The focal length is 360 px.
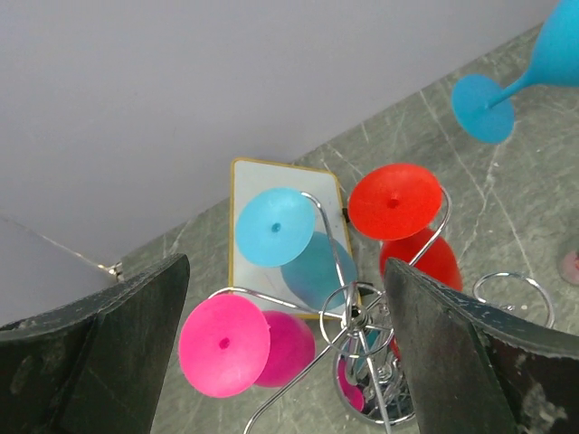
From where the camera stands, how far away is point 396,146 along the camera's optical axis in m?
0.73

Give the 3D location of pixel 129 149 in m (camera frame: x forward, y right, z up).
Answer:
(0.608, -0.274, 0.120)

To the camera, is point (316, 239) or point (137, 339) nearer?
point (137, 339)

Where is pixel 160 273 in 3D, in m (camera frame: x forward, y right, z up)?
(0.120, -0.043, -0.018)

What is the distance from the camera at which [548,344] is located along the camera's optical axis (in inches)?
2.49

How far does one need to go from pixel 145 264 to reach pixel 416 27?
72.7cm

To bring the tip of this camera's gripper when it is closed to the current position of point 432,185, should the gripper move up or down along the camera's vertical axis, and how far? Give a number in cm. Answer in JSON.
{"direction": "up", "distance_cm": 4.5}

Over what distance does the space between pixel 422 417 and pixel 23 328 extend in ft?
0.35

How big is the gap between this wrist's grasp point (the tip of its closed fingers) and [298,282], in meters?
0.24

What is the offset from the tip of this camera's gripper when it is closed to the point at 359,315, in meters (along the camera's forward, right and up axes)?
(0.103, 0.049, -0.050)

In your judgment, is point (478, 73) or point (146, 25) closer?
point (146, 25)

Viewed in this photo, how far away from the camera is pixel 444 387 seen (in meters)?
0.09

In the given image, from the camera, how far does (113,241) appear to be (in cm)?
75.2

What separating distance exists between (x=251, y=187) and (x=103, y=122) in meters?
0.26

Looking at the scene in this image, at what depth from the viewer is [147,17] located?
473 millimetres

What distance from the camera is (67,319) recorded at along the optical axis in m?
0.08

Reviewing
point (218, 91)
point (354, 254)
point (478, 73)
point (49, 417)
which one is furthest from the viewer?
point (478, 73)

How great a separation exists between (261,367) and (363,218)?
0.14 metres

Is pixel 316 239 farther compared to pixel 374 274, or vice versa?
pixel 374 274

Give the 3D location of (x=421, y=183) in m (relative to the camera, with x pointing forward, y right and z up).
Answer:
(0.284, 0.107, 0.029)

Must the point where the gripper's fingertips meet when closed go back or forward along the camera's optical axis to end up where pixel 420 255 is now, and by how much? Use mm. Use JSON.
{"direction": "forward", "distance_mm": 121}

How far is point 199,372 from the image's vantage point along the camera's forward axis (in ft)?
0.87

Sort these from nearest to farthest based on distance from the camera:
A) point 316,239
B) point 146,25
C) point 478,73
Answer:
point 316,239 → point 146,25 → point 478,73

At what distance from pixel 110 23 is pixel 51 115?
0.536ft

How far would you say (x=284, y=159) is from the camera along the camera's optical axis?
2.570 feet

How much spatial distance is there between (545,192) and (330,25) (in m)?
0.46

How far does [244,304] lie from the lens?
0.28 m
